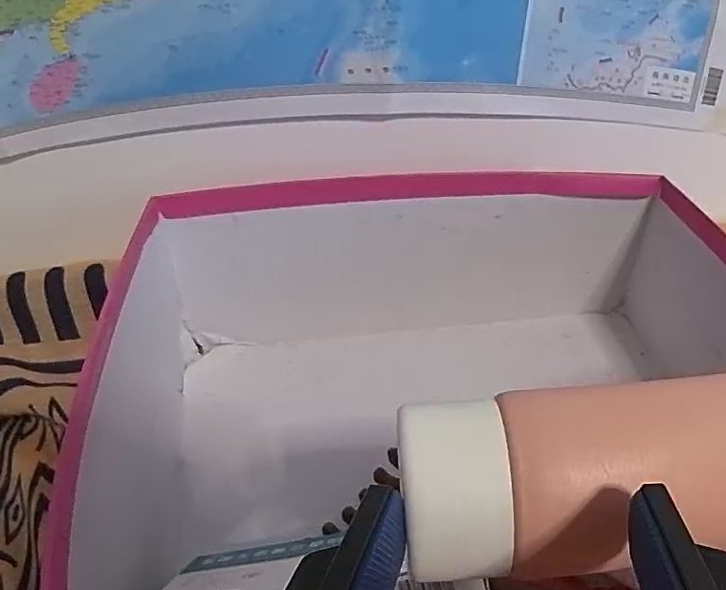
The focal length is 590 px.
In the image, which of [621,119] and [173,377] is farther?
[621,119]

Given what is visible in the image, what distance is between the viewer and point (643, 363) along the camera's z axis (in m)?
0.330

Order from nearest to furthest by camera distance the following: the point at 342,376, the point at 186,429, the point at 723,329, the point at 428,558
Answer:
1. the point at 428,558
2. the point at 723,329
3. the point at 186,429
4. the point at 342,376

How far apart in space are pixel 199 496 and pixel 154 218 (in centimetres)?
13.8

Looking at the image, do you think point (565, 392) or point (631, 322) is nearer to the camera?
point (565, 392)

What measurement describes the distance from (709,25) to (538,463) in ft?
1.124

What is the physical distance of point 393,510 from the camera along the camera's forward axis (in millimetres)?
112

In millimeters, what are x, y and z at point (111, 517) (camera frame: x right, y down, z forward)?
(-93, 74, 186)

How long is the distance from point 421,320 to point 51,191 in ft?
0.821

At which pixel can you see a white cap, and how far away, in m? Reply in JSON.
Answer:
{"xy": [454, 489], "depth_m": 0.116}

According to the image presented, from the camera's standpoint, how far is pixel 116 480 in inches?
7.88

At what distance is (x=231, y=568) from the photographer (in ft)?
0.664

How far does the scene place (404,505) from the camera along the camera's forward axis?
0.119 metres

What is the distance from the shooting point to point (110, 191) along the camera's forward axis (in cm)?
33.6

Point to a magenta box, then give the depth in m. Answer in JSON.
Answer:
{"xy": [363, 211], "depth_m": 0.311}

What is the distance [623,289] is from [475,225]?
0.390ft

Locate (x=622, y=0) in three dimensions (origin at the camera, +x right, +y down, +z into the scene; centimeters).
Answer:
(14.4, -18.4, 30.1)

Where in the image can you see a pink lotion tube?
(660, 469)

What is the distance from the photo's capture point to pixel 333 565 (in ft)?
0.296

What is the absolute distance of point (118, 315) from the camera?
0.763 feet
